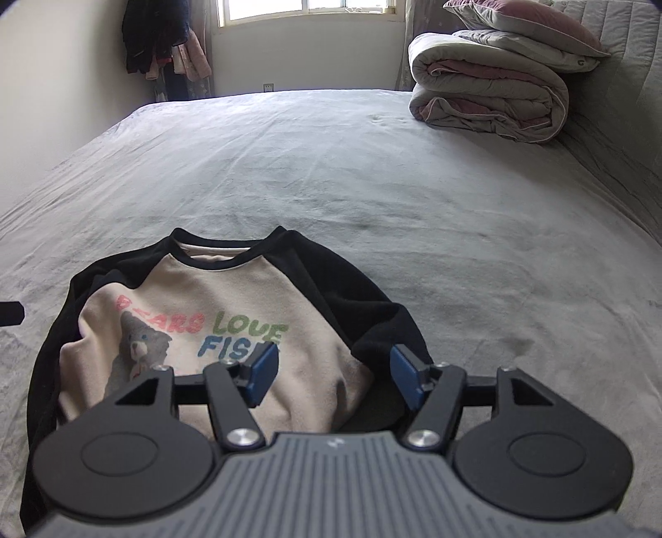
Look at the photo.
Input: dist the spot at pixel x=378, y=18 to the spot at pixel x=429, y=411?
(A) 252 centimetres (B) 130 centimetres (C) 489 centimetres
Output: (A)
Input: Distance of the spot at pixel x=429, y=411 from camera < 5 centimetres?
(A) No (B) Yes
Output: (A)
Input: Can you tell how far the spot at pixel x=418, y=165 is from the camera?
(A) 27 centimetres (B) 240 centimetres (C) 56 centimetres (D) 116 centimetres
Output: (C)
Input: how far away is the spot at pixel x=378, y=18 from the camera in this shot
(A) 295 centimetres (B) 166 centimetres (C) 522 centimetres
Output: (B)
